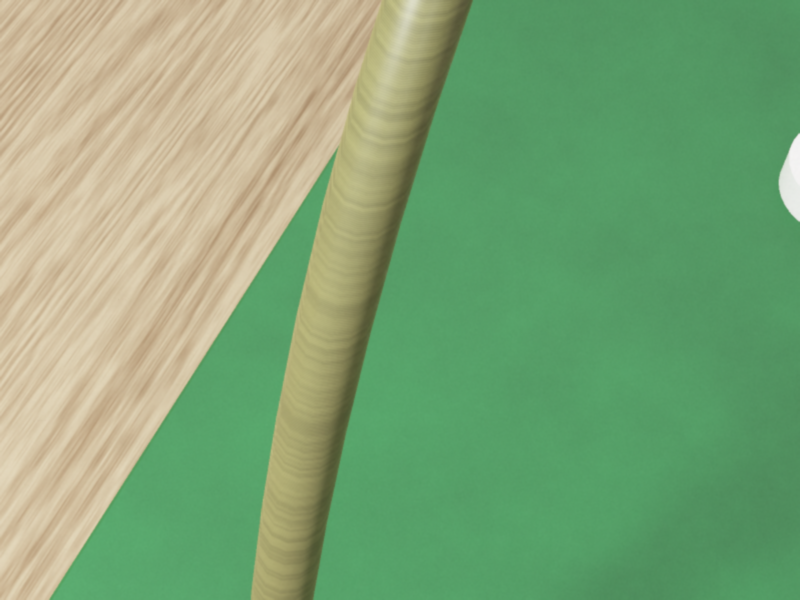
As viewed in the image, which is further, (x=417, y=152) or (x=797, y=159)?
(x=797, y=159)

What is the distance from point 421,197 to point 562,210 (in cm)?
6.7

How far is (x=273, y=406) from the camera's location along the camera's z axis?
62.3 cm

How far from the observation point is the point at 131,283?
1461 millimetres

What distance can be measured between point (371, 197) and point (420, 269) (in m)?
0.419

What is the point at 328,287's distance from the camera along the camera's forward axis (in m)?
0.257

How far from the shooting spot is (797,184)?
0.676m

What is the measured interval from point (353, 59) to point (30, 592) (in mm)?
698

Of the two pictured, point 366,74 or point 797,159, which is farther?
point 797,159

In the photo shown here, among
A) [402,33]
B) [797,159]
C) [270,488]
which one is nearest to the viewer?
[402,33]

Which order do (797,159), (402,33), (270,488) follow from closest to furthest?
(402,33)
(270,488)
(797,159)

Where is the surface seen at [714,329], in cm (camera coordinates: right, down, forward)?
(14.2, 1.3, 65.2)

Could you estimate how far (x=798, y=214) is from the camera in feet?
2.249

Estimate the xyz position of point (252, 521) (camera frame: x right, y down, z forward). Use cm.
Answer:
(-6.1, 9.1, 59.3)

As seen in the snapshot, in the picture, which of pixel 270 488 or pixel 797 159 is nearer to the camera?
pixel 270 488

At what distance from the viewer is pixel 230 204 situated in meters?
1.519

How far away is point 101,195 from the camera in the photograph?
4.986 ft

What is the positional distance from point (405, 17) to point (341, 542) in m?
0.387

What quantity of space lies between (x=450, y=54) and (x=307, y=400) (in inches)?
2.93

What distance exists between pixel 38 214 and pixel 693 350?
1003mm

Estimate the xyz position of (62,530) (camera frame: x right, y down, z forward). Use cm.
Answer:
(-30.7, 21.0, 131.2)

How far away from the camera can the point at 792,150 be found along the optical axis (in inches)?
27.03

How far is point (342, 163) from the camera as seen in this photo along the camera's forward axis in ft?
0.808
